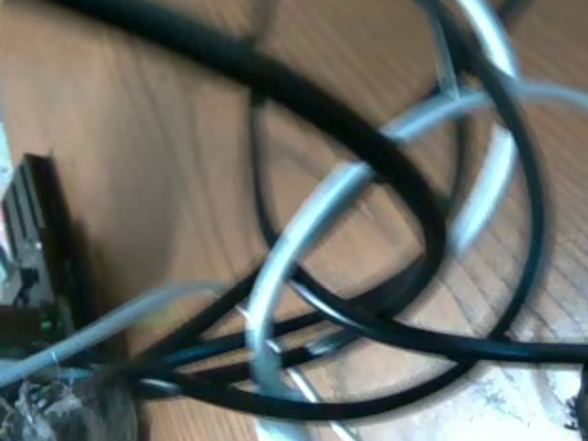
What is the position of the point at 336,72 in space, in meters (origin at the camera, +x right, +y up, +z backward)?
(0.021, 0.071, -0.291)

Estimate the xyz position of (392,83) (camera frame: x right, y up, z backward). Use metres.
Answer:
(0.043, 0.060, -0.262)

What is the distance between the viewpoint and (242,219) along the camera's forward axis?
32.6cm

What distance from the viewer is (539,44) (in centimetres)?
21.3

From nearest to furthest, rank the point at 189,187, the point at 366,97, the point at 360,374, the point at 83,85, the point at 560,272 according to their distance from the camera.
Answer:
1. the point at 560,272
2. the point at 360,374
3. the point at 366,97
4. the point at 189,187
5. the point at 83,85

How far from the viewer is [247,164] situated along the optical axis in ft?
1.08

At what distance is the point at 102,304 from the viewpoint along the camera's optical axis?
1.393 feet

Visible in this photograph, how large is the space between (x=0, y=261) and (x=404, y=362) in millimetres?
337

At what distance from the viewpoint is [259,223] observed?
315mm

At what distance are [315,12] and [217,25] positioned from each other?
9.1 centimetres

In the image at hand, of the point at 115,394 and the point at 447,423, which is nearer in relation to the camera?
the point at 115,394

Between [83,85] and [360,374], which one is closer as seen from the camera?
[360,374]

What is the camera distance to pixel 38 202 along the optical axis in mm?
492

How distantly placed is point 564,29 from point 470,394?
13.3 cm

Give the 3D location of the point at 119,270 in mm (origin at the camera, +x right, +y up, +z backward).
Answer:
(-114, -33, -416)

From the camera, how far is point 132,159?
431 millimetres

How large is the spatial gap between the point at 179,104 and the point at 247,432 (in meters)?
0.21

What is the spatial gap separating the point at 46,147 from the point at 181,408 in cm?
31.8

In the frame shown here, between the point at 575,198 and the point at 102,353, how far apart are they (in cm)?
31.0

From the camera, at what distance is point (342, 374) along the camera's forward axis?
0.839 ft

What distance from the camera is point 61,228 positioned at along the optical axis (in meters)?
0.48

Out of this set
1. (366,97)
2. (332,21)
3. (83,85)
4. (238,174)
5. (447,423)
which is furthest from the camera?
(83,85)

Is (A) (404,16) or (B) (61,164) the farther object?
(B) (61,164)
